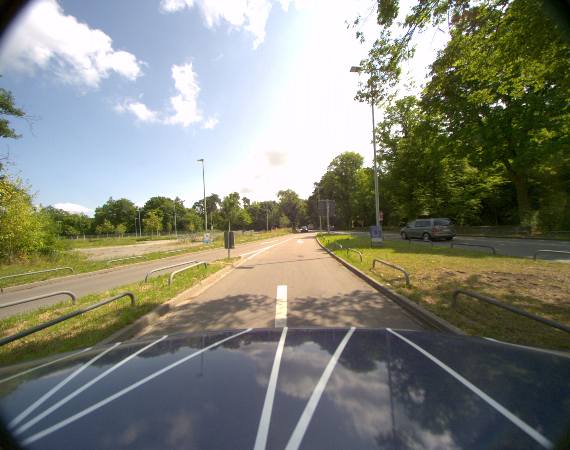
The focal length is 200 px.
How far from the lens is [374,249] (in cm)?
1105

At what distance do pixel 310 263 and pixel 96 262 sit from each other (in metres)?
12.9

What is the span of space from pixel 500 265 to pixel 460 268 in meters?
1.28

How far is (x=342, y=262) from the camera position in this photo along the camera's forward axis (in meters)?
8.34

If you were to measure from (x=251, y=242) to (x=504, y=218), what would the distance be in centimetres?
3932

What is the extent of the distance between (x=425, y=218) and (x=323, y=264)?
53.7m

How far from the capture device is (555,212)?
1501 centimetres

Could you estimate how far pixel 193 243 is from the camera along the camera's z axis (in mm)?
24445

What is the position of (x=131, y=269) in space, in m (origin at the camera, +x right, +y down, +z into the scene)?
(-7.39, 2.04, 9.59)

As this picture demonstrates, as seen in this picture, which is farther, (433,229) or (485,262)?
(433,229)

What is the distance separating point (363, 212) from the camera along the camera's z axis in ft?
149

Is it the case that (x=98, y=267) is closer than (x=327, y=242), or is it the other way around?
(x=98, y=267)

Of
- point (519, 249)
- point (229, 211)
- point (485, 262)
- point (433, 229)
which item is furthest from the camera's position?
point (229, 211)

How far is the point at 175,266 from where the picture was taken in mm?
9455

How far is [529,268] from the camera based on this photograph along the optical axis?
5736mm

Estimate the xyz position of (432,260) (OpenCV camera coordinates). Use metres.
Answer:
(5.32, 1.22, 7.27)

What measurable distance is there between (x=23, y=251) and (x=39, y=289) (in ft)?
22.6

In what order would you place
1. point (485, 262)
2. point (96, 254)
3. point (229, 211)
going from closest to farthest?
1. point (485, 262)
2. point (96, 254)
3. point (229, 211)

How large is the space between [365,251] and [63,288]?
12.2 metres

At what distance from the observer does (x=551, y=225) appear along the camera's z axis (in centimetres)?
1547

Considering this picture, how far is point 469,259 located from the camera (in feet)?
23.9

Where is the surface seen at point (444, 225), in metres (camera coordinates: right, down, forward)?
(10.22, -0.09, 12.96)

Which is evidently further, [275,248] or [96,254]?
[96,254]
